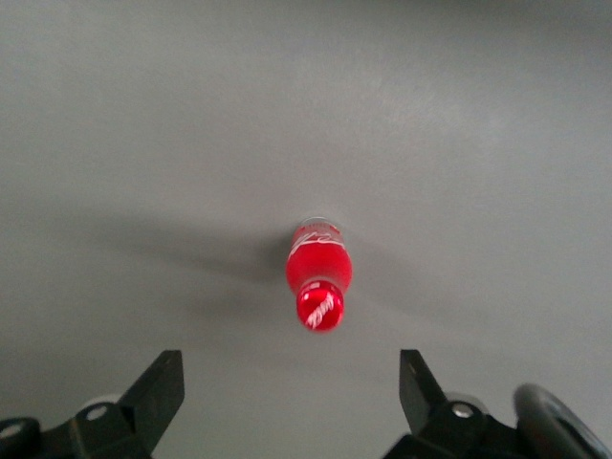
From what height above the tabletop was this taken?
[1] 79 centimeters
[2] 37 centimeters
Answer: [2] 37 centimeters
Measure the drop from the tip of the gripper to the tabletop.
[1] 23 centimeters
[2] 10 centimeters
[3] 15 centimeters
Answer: [1] 23 centimeters
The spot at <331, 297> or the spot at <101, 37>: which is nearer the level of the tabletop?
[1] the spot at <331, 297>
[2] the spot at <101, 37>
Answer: [2] the spot at <101, 37>
